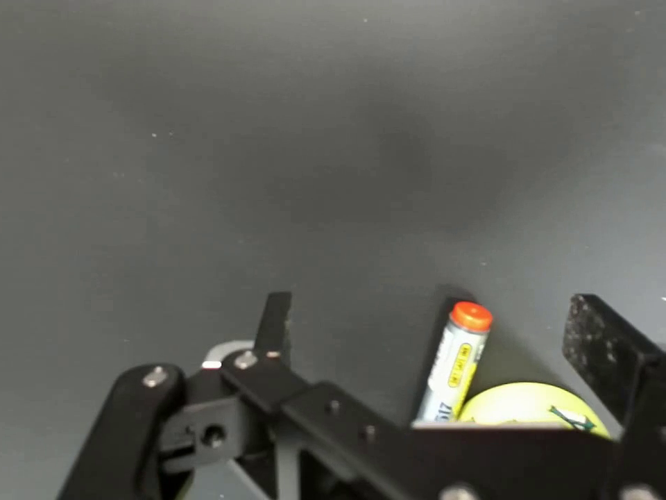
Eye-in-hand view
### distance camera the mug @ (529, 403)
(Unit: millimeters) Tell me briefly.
About 240 mm from the camera.

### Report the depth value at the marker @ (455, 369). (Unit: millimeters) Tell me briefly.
Looks like 235 mm.

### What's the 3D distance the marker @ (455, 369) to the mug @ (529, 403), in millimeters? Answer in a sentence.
It's about 41 mm.

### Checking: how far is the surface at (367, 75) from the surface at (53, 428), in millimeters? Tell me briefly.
Approximately 262 mm.

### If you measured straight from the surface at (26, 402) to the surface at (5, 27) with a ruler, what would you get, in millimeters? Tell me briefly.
Best guess: 197 mm.

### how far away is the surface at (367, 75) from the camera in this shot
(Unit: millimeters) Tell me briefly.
Somewhere near 210 mm.

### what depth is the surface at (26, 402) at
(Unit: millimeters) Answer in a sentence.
I'd say 289 mm.

